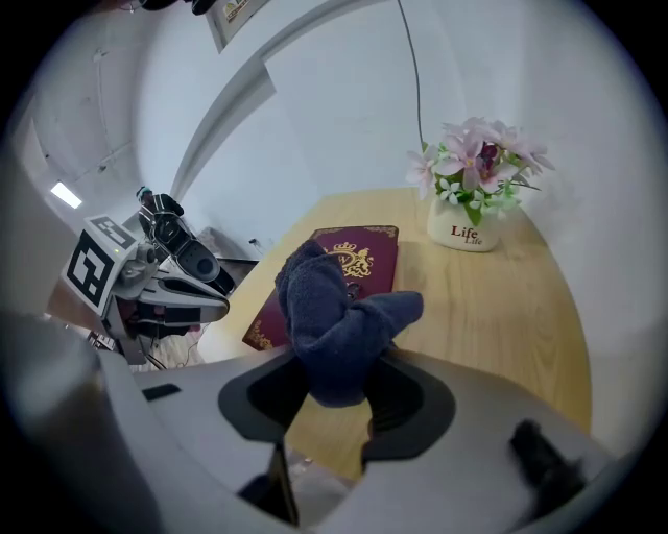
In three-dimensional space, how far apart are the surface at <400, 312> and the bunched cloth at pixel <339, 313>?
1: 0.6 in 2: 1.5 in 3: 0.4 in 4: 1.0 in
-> 2
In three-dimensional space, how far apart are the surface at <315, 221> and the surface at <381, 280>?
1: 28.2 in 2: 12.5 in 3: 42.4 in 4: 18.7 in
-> 2
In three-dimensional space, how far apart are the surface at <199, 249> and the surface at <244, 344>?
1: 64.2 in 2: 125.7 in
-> 1
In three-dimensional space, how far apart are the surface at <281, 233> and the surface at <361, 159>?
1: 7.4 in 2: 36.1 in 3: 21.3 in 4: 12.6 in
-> 2
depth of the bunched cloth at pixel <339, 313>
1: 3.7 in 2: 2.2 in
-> 1
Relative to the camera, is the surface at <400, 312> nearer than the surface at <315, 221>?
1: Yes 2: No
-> 1
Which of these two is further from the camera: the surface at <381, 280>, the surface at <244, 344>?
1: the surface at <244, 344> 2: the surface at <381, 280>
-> 1
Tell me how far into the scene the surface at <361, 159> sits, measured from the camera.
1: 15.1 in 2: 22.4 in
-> 2
